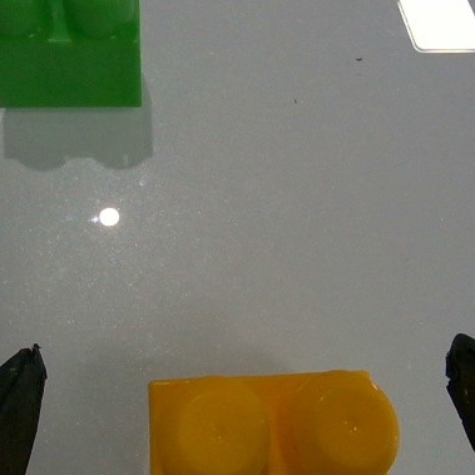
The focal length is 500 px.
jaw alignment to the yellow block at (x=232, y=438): Right by 0.2 cm and down by 2.7 cm
